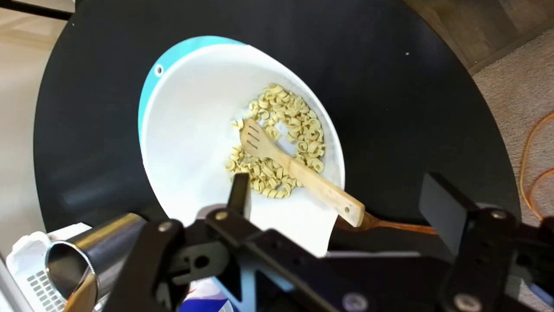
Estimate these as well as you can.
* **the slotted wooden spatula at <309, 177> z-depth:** 0.395 meters
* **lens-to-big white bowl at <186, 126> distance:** 0.483 meters
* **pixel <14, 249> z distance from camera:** 0.718 meters
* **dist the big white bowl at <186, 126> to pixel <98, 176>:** 0.399 meters
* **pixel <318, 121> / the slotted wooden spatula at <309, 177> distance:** 0.114 meters
